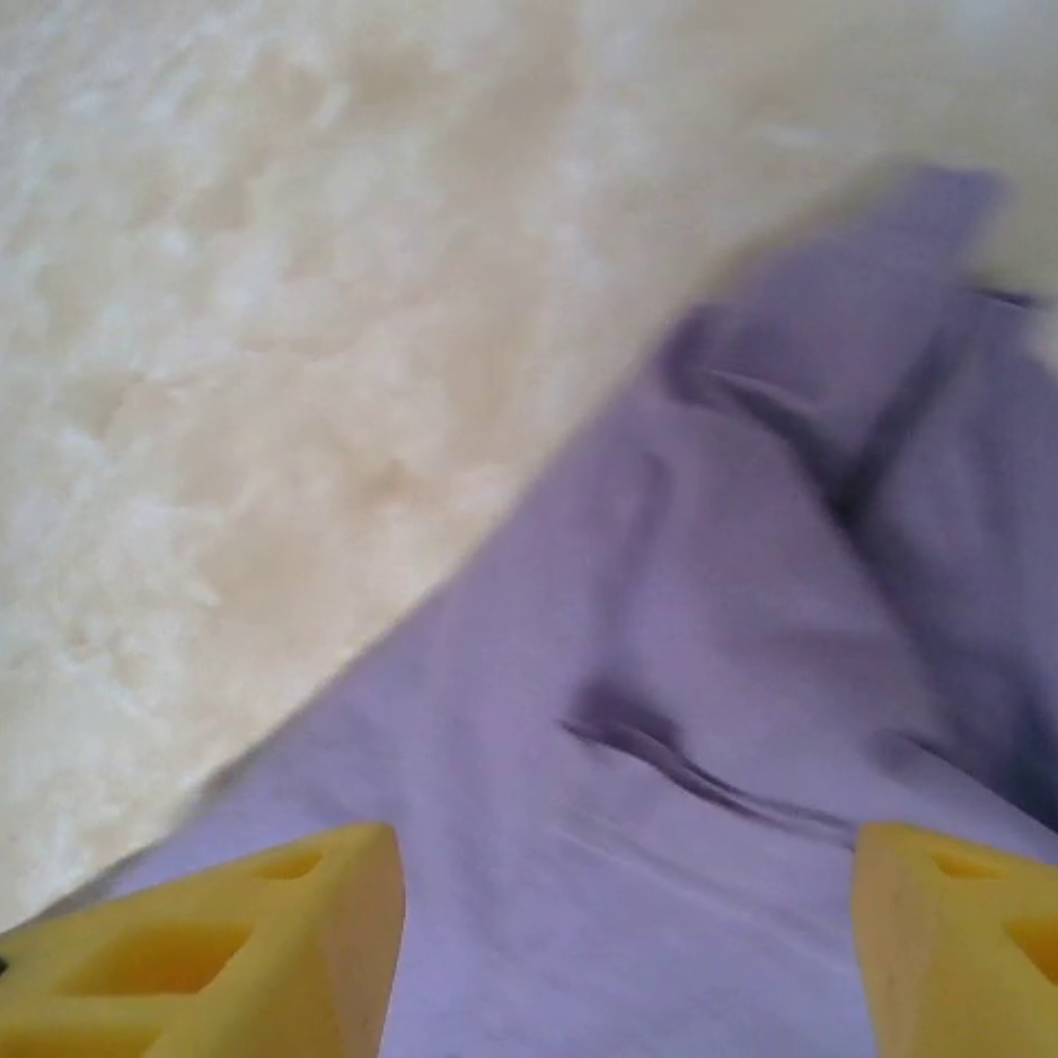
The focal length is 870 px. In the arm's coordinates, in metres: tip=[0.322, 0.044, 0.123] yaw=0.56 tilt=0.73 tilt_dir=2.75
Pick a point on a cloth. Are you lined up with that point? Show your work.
Cloth: at (845, 574)
Spot straight below the gripper: (844, 758)
Gap right in the image ≈ 0.001 m
Gap up in the image ≈ 0.038 m
Image right, in the arm's axes = (cos(yaw), sin(yaw)) = (cos(0.56), sin(0.56)) = (0.847, 0.531)
Image up, in the arm's axes = (-sin(yaw), cos(yaw)) = (-0.531, 0.847)
Move = gap right × image right + gap up × image up = 0.001 × (0.847, 0.531) + 0.038 × (-0.531, 0.847) = (-0.019, 0.033) m
Target = tip + move = (0.322, 0.044) + (-0.019, 0.033) = (0.303, 0.077) m
Distance to move = √((-0.019)² + 0.033²) = 0.038 m
Lined up (within 0.02 m)? 0.038 ≥ 0.02, so no
